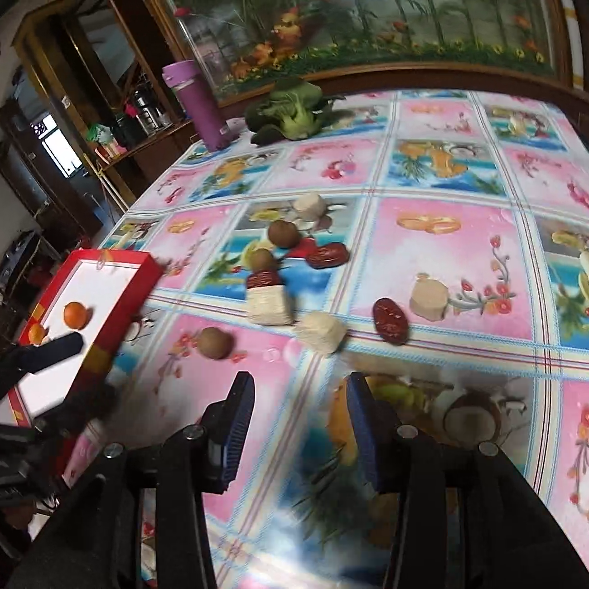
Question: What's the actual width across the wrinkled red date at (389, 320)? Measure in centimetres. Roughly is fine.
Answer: Approx. 2 centimetres

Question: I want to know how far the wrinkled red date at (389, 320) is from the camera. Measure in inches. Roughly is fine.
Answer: Approx. 6 inches

